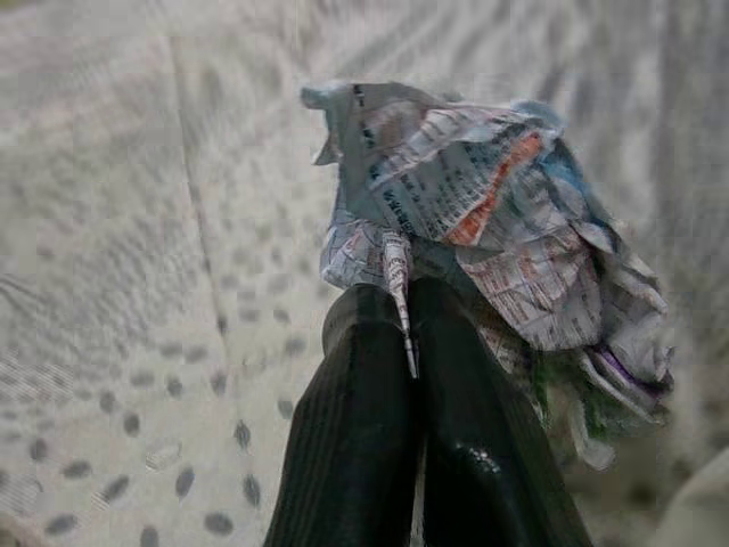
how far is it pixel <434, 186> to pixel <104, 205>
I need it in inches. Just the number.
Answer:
8.2
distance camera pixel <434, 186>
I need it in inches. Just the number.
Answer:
4.2
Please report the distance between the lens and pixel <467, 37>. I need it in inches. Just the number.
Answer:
15.6
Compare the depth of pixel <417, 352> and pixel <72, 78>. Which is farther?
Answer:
pixel <72, 78>
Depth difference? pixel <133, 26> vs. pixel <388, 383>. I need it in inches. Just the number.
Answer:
15.3
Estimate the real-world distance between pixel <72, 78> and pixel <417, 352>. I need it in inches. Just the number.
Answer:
16.5
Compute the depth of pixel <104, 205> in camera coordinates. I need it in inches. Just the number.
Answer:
9.7
